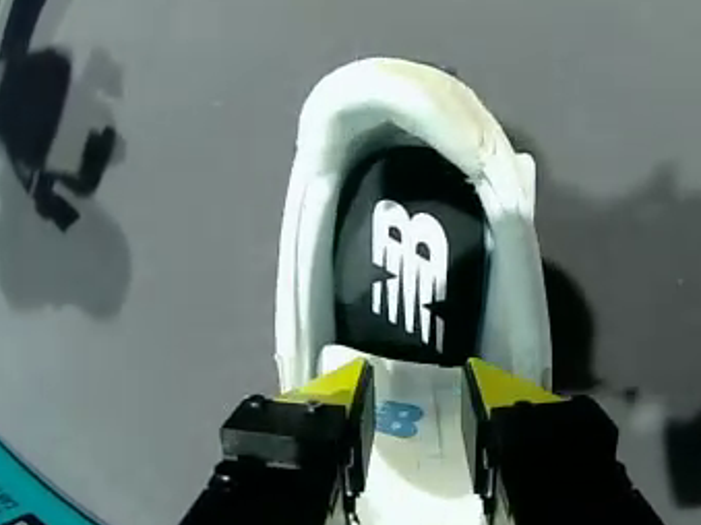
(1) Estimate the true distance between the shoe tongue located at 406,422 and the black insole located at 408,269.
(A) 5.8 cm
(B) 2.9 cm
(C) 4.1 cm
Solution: A
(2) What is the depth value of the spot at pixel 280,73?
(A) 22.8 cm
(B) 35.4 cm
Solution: A
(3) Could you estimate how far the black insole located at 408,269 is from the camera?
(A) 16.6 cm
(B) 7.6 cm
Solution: A
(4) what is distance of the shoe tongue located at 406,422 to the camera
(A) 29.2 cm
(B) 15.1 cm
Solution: B
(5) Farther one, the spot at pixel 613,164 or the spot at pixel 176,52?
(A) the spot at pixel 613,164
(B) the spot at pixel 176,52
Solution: B
